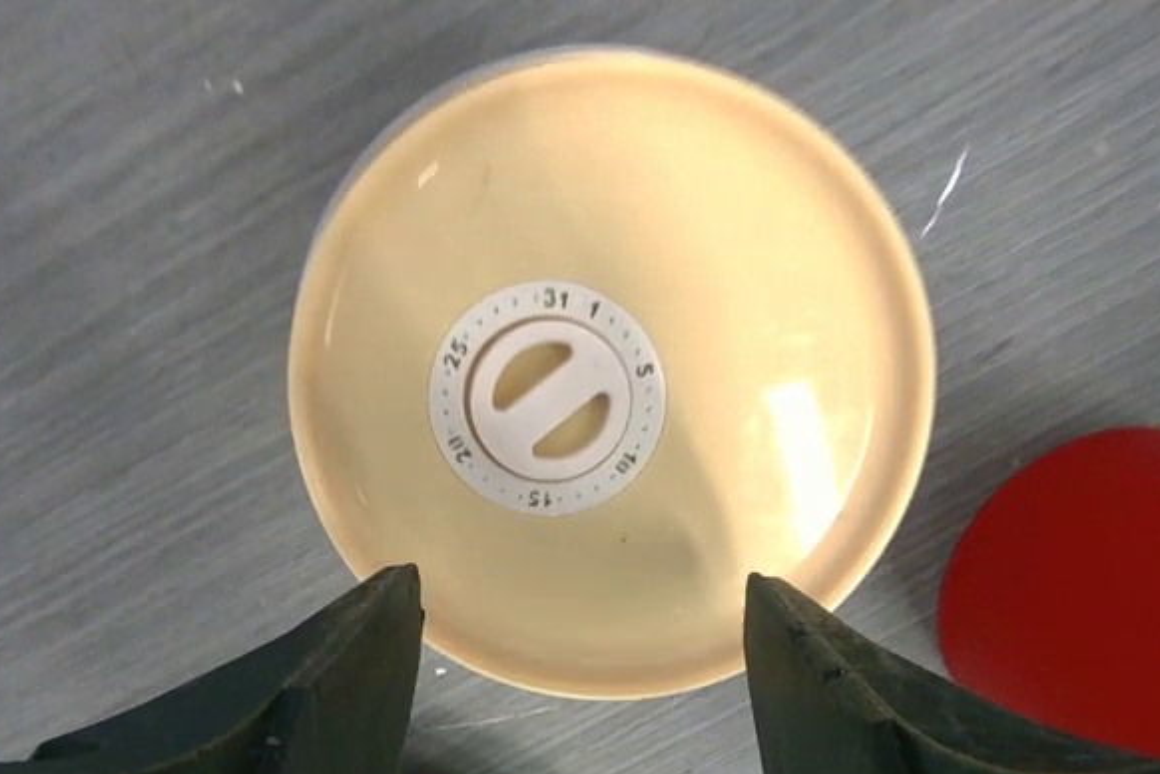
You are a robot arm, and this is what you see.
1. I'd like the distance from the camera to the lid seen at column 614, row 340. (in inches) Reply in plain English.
It's about 6.1 inches away.
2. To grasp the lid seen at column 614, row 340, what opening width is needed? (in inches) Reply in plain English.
I'd say 4.5 inches.
